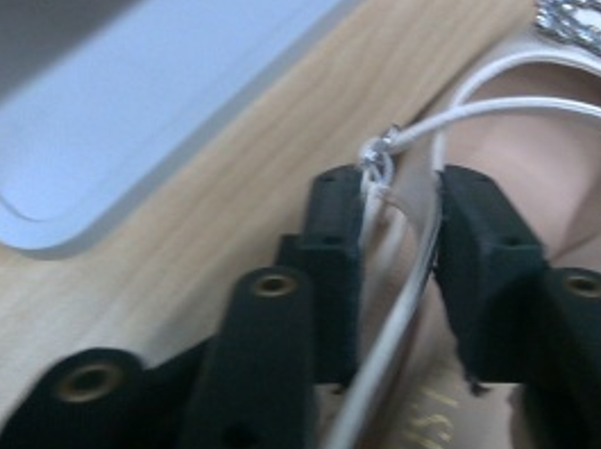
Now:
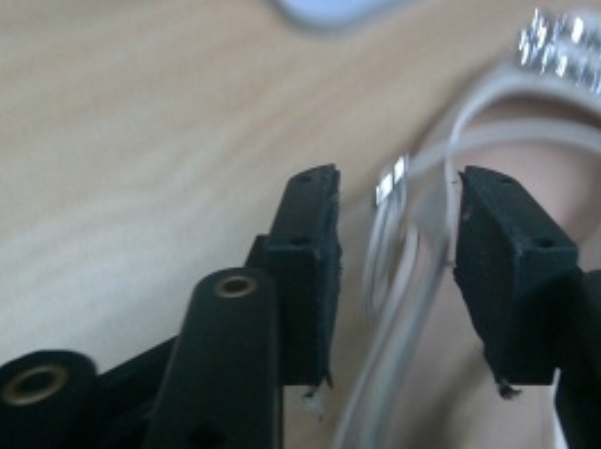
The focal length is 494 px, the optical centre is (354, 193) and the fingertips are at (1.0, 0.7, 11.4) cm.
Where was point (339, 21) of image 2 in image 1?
[100, 220]
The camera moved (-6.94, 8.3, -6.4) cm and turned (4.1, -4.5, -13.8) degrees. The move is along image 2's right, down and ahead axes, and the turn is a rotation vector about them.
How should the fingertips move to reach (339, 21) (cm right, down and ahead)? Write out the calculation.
Same point in image 1: (100, 220)
Lens distortion: small
Without the rotation = (100, 220) rotated by (-4.1, 4.5, 13.8) degrees = (143, 199)
Disparity in x = 143 - 339 = -196 px
Pixels from centre = 143 - 354 = -211 px
Depth = (focal length * move right - pixels from centre * move ahead) / disparity = (494 * (-6.94) - (-211) * (-6.4)) / (-196) = (-3428.36 - 1350.4) / (-196) = -4778.76 / (-196) = 24.4 cm
Right of the camera = (x - centre x) * depth / focal length = (339 - 354) * 24.4 / 494 = -0.7 cm
Down from the camera = (y - centre y) * depth / focal length = (21 - 193) * 24.4 / 494 = -8.5 cm
From the fingertips = (right, down, depth) - fingertips = (-0.7, -8.5, 24.4) - (1.0, 0.7, 11.4) = (-1.7, -9.2, 13.0) cm
Is that point where the fingertips would close? no
